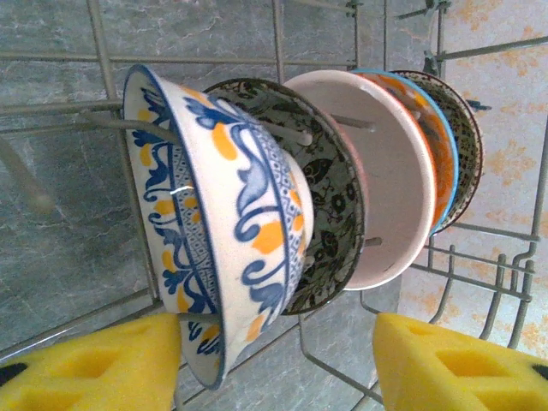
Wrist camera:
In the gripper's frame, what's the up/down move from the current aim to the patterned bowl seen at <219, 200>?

Up by 3.6 cm.

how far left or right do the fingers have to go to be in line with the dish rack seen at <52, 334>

Left by 12.1 cm.

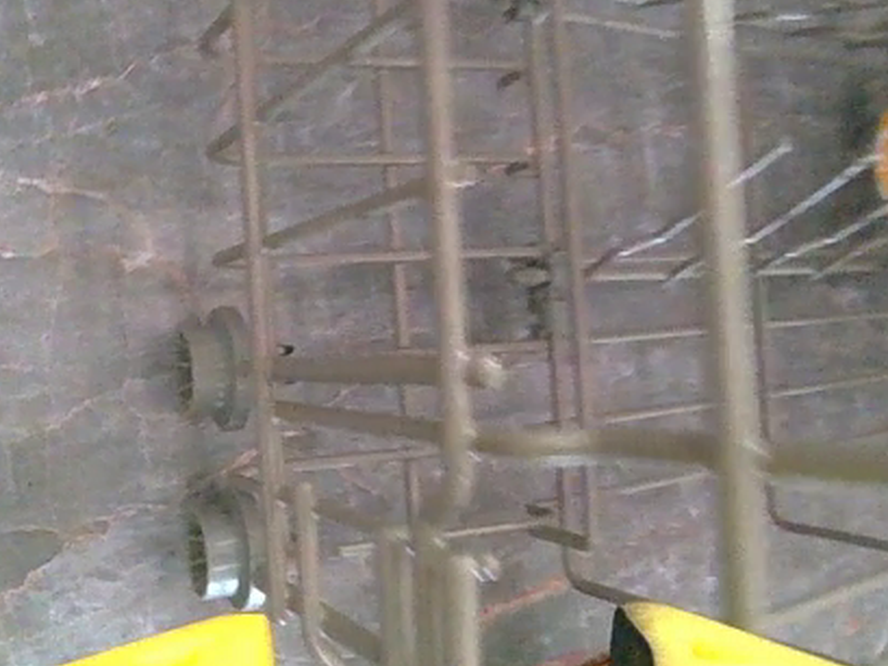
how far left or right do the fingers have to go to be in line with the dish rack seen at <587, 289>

Right by 5.8 cm.

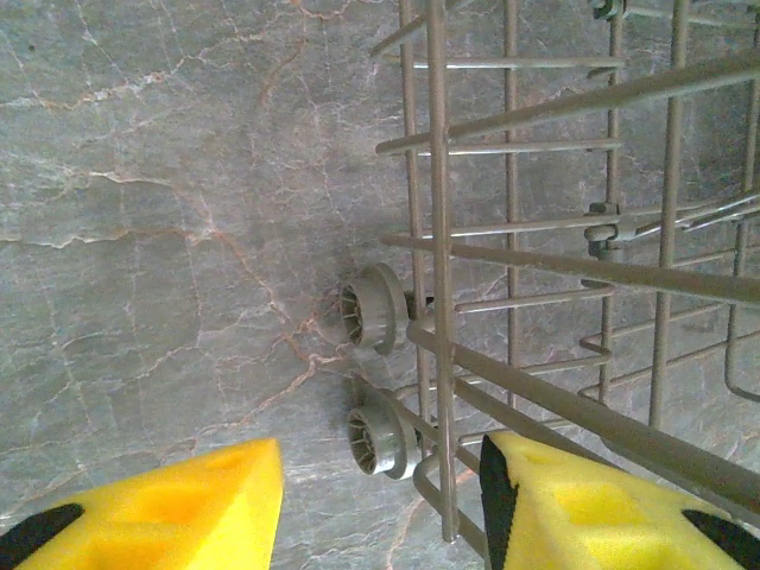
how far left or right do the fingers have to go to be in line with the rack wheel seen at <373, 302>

Left by 0.3 cm.

